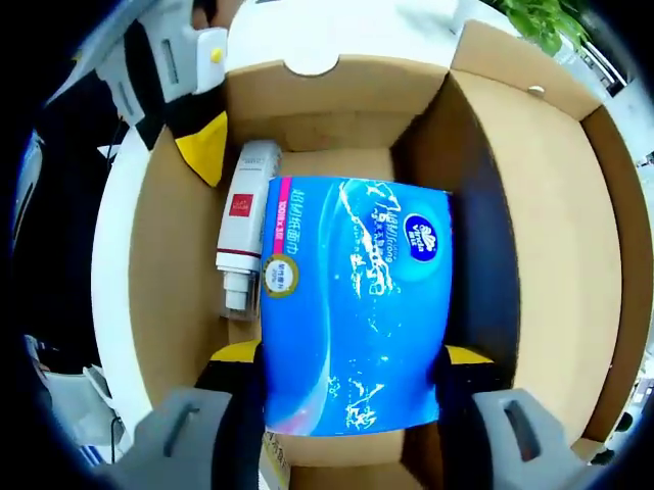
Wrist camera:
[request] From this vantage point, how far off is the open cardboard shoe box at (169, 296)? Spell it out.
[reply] Eight centimetres.
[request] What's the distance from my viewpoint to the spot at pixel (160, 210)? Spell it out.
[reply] Eight centimetres.
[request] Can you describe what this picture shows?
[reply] A wrist-camera view shows gray and black gripper fingers with yellow tips around a shiny blue tissue pack above an open cardboard box that also holds a white tube-like item with a red label, while another gripper is visible at the upper left.
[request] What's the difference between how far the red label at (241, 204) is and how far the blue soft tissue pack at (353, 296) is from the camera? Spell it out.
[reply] Three centimetres.
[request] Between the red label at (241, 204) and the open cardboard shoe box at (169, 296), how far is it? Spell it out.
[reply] Seven centimetres.
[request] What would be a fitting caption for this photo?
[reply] A robot gripper holds a blue tissue pack over an open cardboard box.
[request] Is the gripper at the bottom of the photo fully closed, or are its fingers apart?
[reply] Its fingers are apart, with a blue pack between them.
